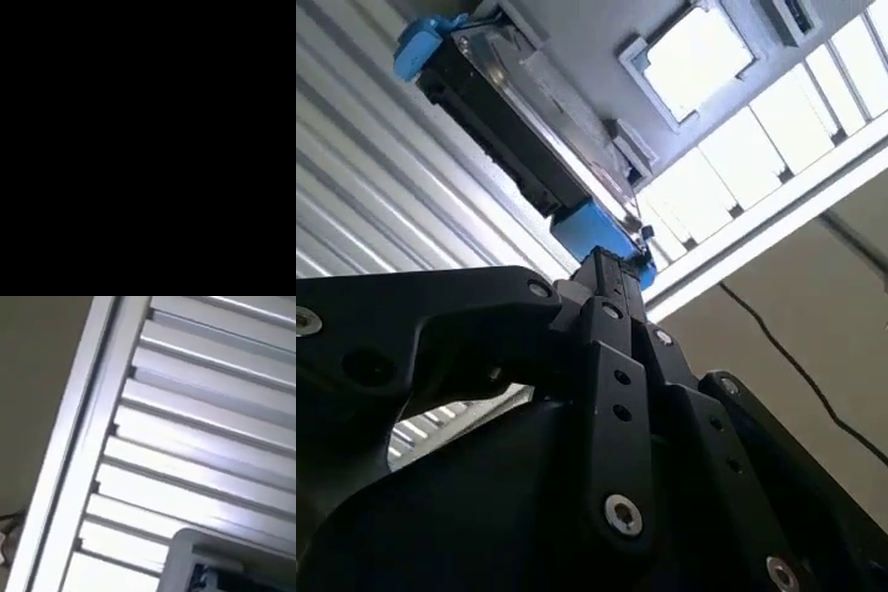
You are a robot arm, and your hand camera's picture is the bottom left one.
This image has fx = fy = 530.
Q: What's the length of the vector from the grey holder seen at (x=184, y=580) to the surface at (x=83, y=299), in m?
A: about 0.936 metres
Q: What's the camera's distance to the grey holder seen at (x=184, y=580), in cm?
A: about 32.6 centimetres
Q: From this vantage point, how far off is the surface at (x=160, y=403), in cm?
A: about 35.4 centimetres
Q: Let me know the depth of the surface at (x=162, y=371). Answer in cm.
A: about 35.7 centimetres
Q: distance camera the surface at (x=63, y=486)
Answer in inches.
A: about 14.1 inches
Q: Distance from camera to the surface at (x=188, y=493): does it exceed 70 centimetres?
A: no
